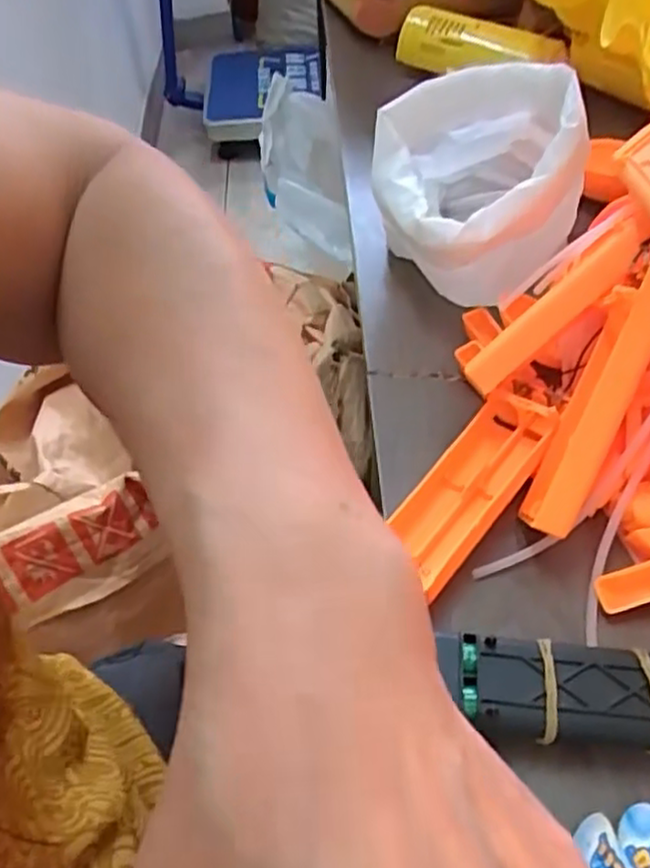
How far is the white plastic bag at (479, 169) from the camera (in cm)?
39.4
